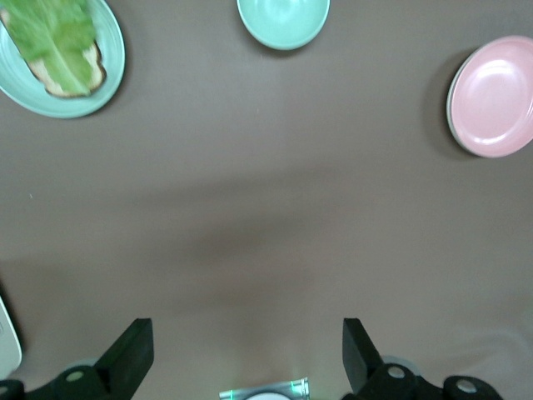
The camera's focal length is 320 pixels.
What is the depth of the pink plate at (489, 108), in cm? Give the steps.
Physical size ≈ 19.5 cm
Edge pixels: (490, 42), (490, 157)
Size in pixels = 157 - 42 = 115 px
Distance from the camera = focal length × physical size / size in pixels = 320 × 19.5 / 115 = 54.3 cm
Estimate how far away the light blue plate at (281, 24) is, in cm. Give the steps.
Physical size ≈ 11.3 cm
Edge pixels: (245, 25), (322, 25)
Size in pixels = 322 - 245 = 77 px
Distance from the camera = focal length × physical size / size in pixels = 320 × 11.3 / 77 = 47.0 cm
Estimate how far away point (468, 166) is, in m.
0.614
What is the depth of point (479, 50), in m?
0.534
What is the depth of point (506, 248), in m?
0.674
